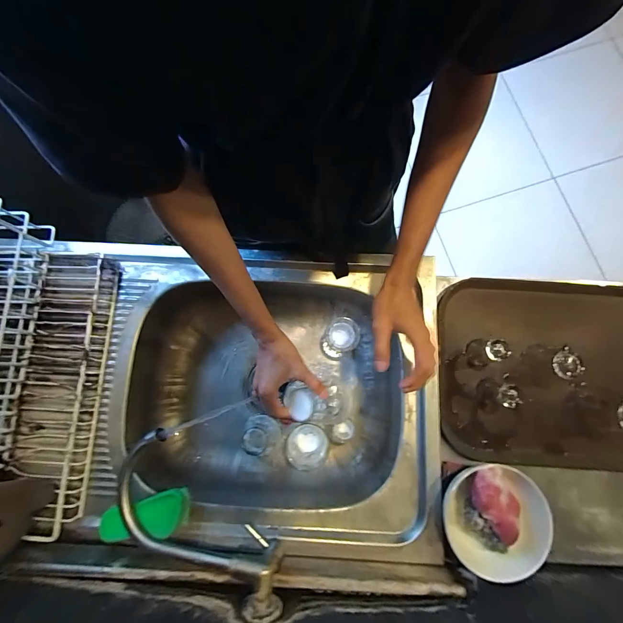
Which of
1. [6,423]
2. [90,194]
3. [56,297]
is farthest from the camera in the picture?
[90,194]

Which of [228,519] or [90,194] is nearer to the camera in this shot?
[228,519]

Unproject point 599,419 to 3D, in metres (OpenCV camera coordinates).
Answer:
(0.472, 0.177, 0.518)

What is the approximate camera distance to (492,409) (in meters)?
0.525

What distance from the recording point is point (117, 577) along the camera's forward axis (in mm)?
411

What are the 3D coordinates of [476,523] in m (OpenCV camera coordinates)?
(0.236, 0.303, 0.451)

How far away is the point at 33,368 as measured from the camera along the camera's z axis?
53.0cm

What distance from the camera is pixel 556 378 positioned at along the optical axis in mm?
527

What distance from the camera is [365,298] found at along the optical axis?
2.126 feet

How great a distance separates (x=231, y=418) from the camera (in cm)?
63.7

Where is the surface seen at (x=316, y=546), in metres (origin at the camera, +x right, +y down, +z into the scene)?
(0.007, 0.350, 0.471)

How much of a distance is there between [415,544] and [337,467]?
0.188m

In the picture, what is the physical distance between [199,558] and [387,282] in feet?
1.429

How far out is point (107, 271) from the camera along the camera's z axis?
21.71 inches

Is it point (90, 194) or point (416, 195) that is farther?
point (90, 194)

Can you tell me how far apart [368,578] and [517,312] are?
486 mm

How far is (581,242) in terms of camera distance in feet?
4.613

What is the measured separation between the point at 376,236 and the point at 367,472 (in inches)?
16.96

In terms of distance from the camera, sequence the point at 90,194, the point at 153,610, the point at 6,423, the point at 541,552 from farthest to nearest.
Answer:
the point at 90,194, the point at 6,423, the point at 541,552, the point at 153,610

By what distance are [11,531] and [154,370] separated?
273 millimetres

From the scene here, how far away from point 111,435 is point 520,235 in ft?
5.998

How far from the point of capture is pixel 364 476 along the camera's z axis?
0.569 meters

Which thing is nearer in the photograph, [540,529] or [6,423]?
[540,529]
